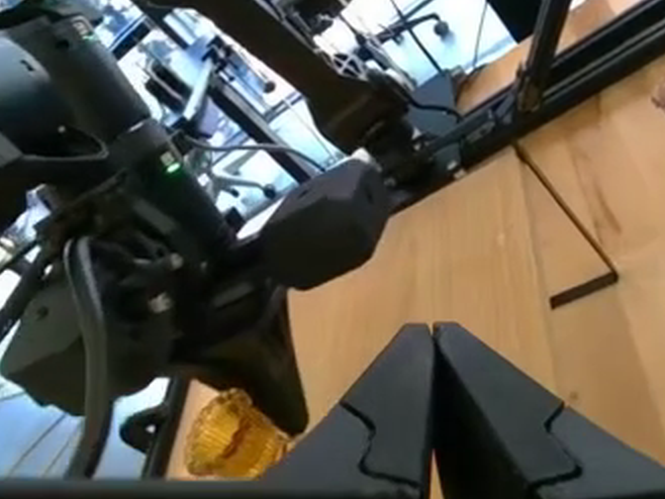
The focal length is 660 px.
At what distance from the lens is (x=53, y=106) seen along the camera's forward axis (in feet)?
0.73

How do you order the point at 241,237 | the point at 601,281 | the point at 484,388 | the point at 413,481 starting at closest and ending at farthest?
the point at 413,481 → the point at 484,388 → the point at 241,237 → the point at 601,281

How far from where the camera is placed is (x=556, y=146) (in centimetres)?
62.2

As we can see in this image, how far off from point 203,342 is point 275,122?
241.8cm

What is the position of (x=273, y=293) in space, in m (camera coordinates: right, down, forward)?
(-0.024, 0.019, 0.280)

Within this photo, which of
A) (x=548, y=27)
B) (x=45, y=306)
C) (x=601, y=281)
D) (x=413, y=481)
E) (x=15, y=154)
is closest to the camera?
(x=413, y=481)

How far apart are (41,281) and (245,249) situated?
7.7 cm

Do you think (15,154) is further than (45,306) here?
No

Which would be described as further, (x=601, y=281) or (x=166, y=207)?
(x=601, y=281)

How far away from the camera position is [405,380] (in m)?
0.08

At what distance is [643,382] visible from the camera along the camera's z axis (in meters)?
0.42

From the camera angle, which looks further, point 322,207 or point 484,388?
point 322,207

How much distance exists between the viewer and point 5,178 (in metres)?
0.19

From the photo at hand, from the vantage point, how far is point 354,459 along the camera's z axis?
62 mm

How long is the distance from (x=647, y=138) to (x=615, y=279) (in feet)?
0.48

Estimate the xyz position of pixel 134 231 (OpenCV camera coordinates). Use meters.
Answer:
(-0.074, -0.007, 0.250)

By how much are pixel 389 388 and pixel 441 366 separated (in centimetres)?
1.2

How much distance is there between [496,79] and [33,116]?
64.0 centimetres

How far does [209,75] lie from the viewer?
234.5cm

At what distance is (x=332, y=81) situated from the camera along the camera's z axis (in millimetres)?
610

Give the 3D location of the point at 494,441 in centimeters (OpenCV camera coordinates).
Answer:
(1.7, 2.0, 6.7)

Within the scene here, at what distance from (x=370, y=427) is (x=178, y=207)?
21.3cm

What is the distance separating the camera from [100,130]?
0.829ft
